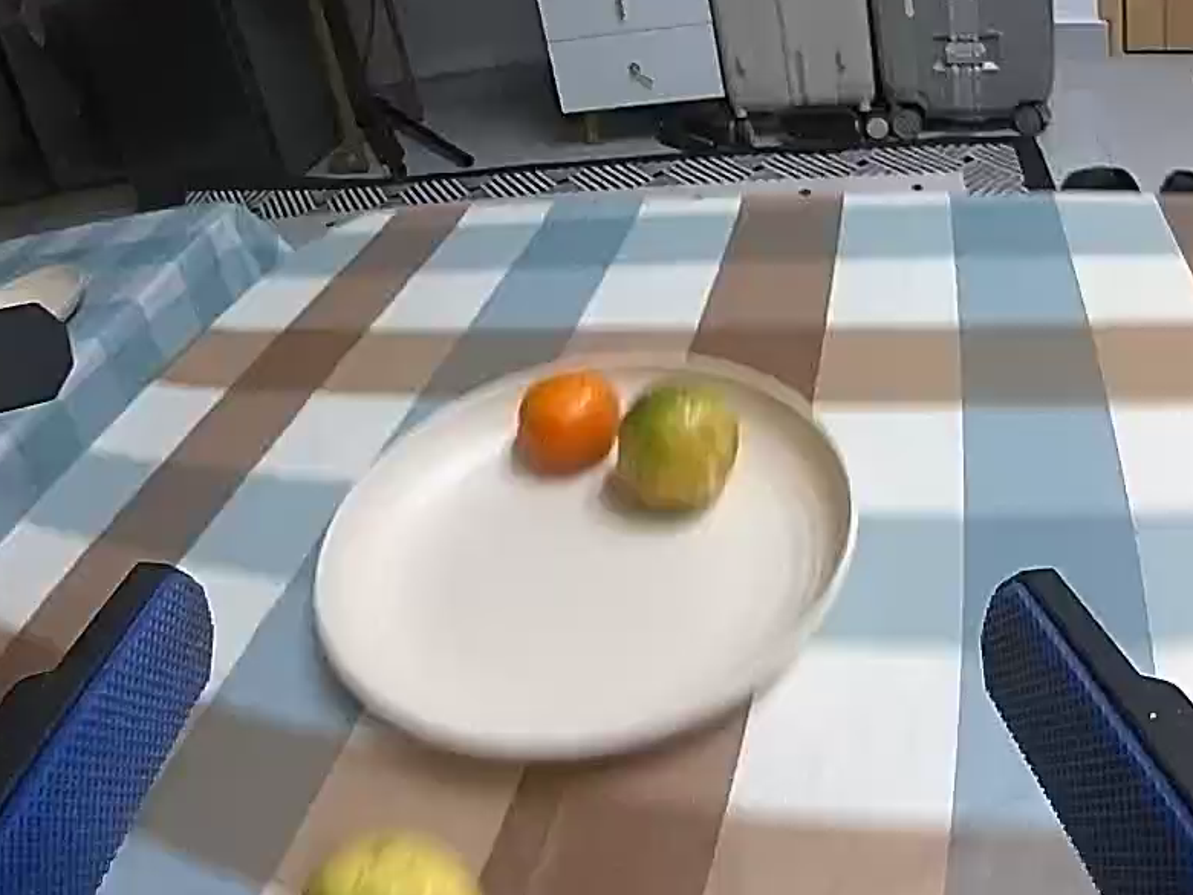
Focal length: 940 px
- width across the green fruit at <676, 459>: 4 centimetres
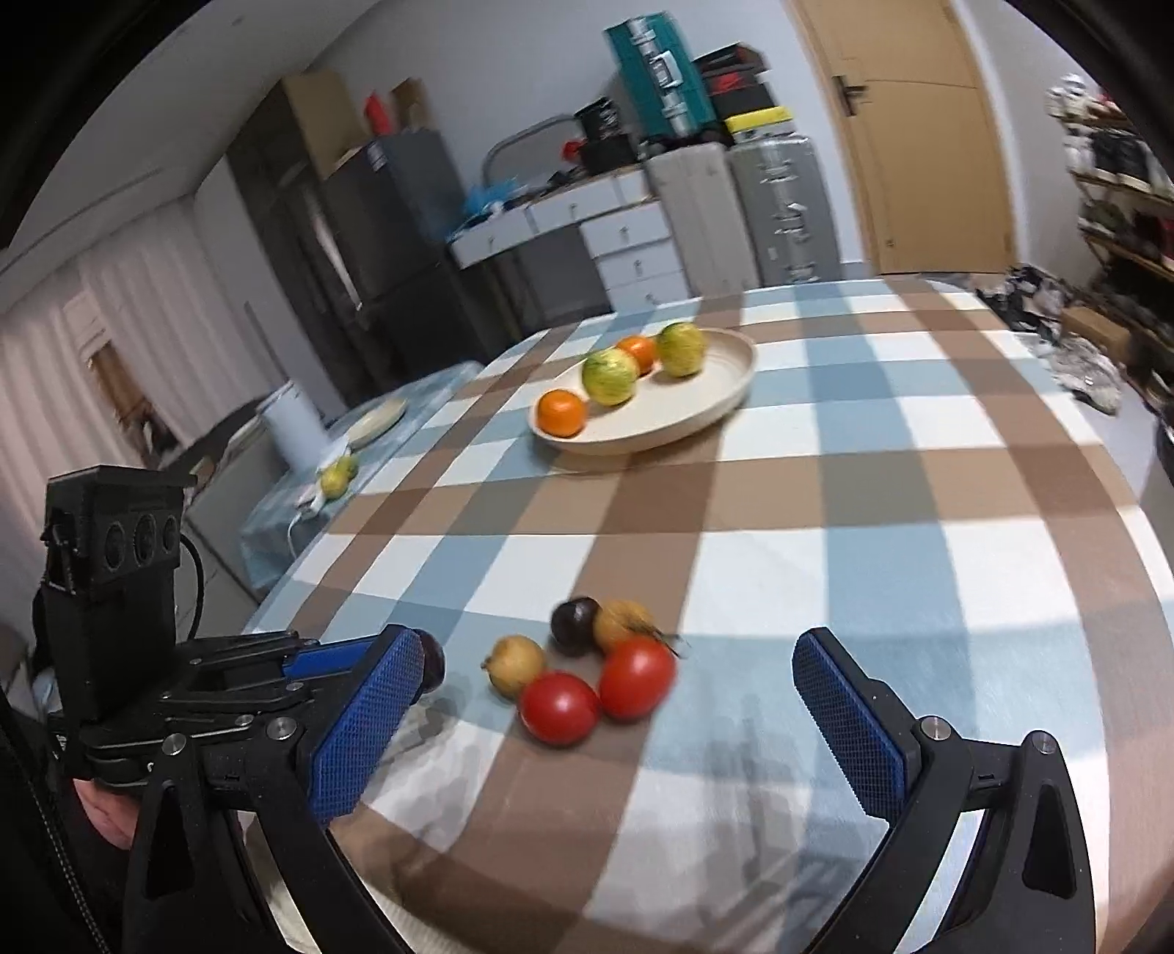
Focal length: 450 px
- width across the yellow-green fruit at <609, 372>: 5 centimetres
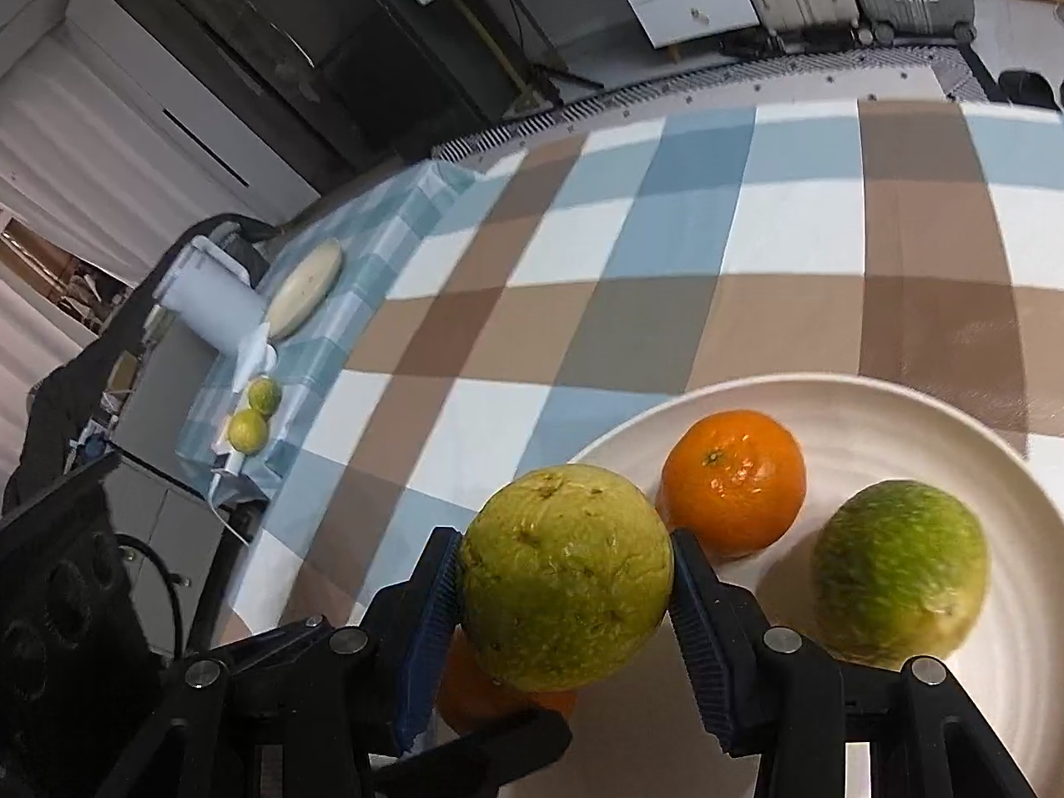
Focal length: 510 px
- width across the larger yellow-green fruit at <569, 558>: 4 centimetres
